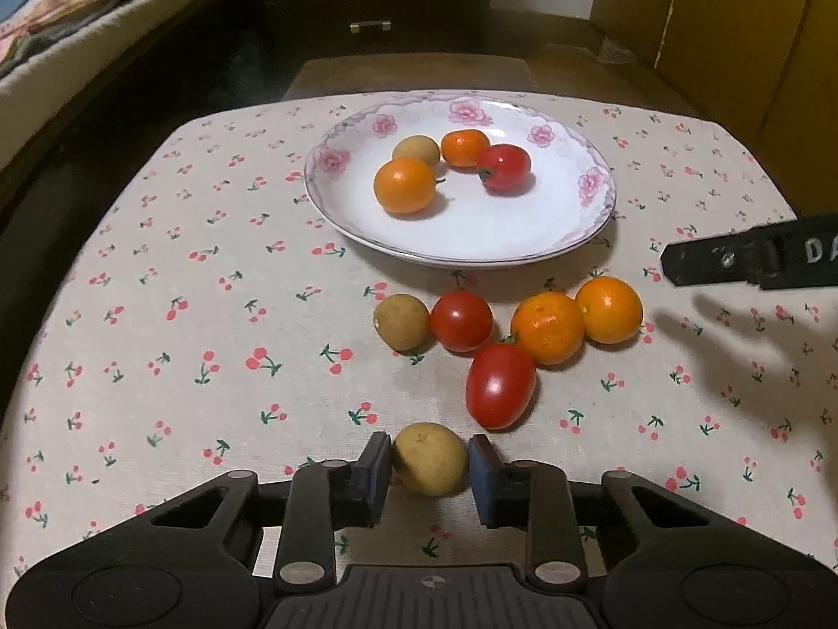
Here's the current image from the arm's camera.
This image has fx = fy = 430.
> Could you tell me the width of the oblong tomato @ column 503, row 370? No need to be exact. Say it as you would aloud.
Three centimetres
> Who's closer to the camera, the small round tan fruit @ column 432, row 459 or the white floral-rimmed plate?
The small round tan fruit
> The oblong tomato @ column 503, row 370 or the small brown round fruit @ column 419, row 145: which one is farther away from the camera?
The small brown round fruit
